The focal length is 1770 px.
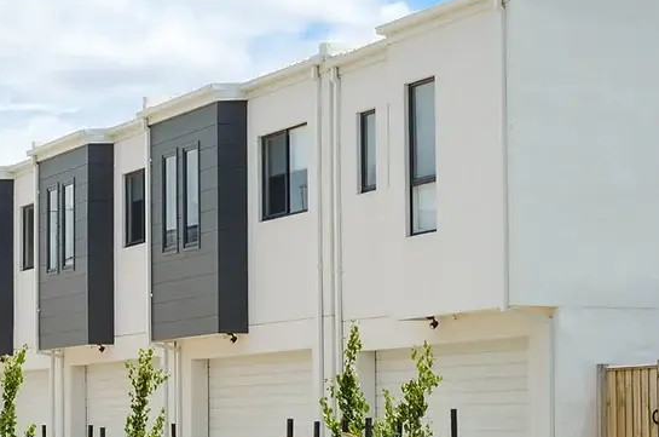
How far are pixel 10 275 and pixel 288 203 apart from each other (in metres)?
12.9

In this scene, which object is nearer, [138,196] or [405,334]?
[405,334]

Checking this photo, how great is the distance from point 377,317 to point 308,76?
4.27 meters

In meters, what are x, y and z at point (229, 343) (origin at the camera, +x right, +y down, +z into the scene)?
(-1.72, 2.13, 30.16)

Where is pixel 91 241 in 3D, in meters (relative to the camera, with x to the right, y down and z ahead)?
(-4.68, 0.45, 34.57)

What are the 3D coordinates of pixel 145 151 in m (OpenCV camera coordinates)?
(-3.39, -1.23, 32.52)

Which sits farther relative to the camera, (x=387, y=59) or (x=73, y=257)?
(x=73, y=257)

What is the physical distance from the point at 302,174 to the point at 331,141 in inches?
51.5

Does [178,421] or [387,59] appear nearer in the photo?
[387,59]

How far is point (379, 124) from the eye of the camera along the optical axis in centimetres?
2599

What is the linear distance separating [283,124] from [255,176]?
4.02 ft

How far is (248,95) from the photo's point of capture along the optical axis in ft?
97.5

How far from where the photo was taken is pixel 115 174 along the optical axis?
3470 cm

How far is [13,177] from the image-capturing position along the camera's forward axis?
40.0m

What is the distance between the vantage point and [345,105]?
88.6ft

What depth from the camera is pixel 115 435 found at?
1395 inches

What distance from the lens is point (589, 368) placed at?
22229mm

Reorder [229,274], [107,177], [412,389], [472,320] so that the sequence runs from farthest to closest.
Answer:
[107,177]
[229,274]
[472,320]
[412,389]

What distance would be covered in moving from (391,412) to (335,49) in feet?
29.9

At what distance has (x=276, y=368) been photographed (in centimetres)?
2942

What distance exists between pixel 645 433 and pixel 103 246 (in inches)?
620

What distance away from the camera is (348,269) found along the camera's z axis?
26847 mm

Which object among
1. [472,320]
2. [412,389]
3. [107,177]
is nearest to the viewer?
[412,389]
